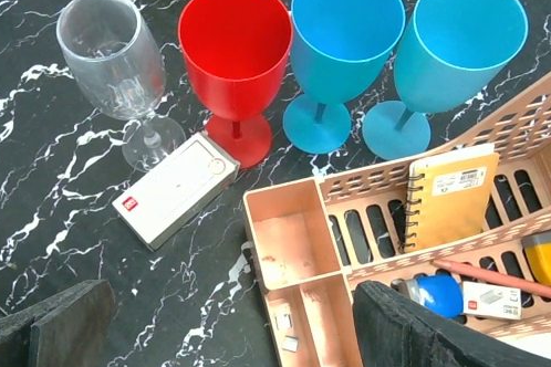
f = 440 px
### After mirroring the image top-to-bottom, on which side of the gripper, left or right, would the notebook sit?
right

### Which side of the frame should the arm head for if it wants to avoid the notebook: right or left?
left

